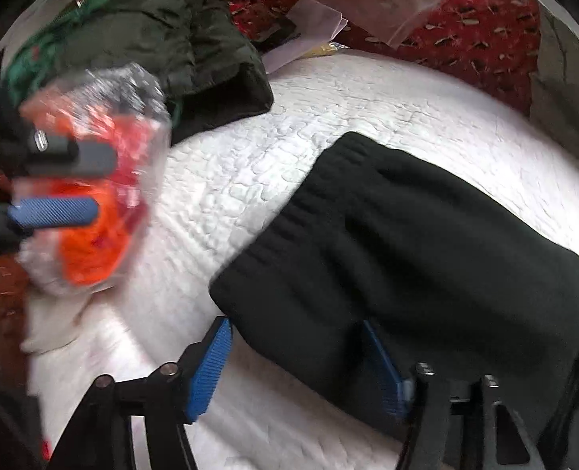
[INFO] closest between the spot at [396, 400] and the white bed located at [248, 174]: spot at [396, 400]
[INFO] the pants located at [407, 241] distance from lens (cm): 12.3
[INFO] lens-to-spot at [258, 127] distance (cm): 25.5
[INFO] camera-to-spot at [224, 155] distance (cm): 23.3
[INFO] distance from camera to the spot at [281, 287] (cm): 12.6
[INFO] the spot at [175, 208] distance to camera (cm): 20.7
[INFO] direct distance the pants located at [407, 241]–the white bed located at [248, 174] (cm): 14.1
